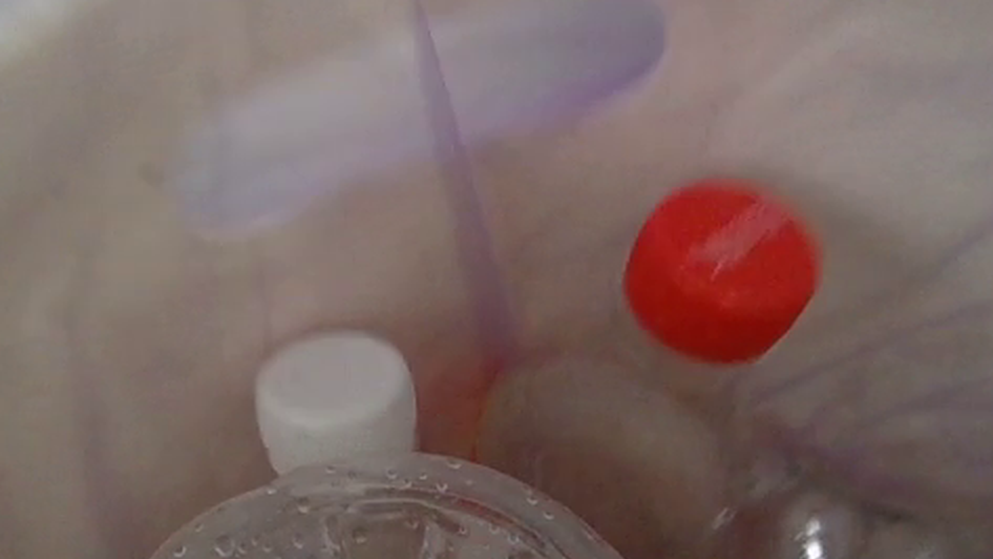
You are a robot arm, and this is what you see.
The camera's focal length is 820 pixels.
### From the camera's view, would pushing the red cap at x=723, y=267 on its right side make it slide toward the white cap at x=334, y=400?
yes

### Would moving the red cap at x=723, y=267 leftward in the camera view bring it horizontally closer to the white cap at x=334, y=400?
yes

